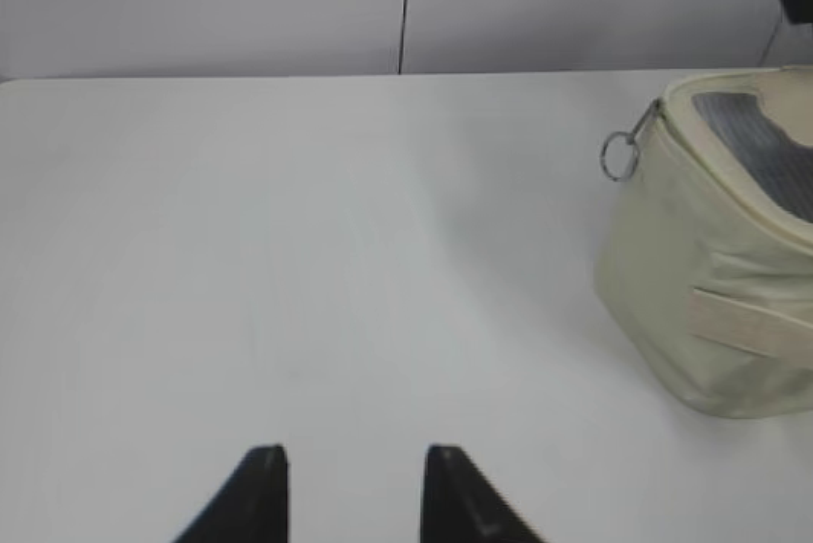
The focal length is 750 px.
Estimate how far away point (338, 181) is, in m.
0.59
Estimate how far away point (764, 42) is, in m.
0.75
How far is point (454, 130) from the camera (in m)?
0.65
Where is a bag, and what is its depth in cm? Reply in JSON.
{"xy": [720, 242], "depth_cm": 37.2}
